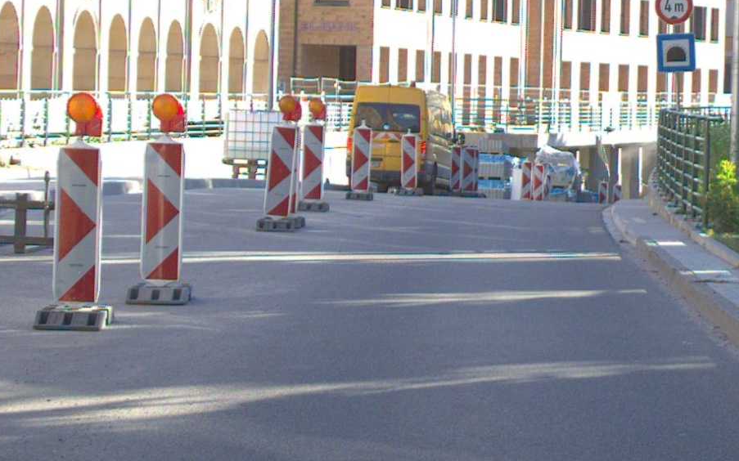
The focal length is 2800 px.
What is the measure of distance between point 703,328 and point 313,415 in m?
6.20

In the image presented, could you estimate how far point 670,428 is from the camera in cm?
1336

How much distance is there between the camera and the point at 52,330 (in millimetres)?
18044

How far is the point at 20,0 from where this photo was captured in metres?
75.3

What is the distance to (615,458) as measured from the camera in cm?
1221

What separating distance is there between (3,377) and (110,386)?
26.6 inches

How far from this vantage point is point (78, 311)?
18418 millimetres

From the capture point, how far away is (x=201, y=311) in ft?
66.8

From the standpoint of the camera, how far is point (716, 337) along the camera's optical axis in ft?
61.7

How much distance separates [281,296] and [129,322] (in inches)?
126

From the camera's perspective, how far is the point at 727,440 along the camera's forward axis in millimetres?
12953

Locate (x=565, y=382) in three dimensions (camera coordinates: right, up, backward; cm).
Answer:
(108, -84, -1547)

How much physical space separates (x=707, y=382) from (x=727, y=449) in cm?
322

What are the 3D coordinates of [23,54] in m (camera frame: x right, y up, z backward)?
(-9.59, 4.87, -78.09)

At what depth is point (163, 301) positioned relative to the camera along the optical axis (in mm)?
20403

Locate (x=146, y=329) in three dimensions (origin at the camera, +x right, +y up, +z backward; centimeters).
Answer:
(-144, -64, -1825)
